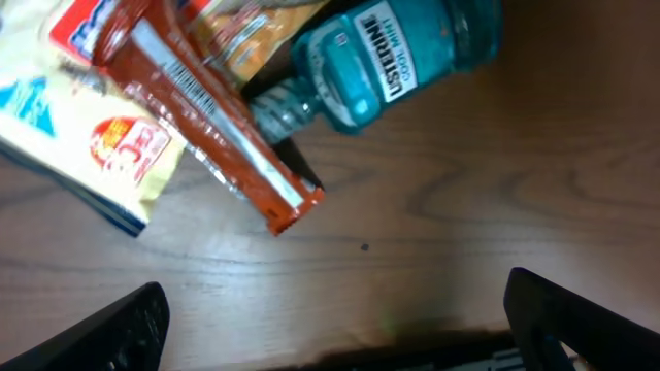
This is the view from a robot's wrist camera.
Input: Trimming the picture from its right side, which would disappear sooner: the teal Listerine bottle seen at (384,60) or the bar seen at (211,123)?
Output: The teal Listerine bottle.
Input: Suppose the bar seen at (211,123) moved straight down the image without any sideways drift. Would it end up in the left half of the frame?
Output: Yes.
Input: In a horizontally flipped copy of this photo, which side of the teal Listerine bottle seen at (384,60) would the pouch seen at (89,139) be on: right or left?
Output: Right.
